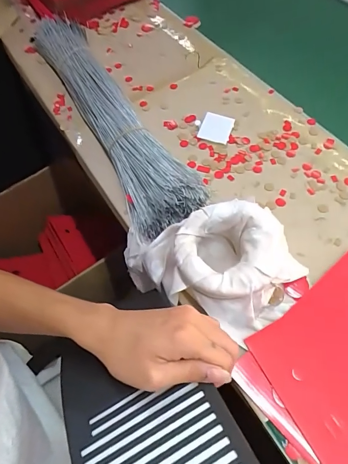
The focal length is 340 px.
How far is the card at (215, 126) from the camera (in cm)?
54.2
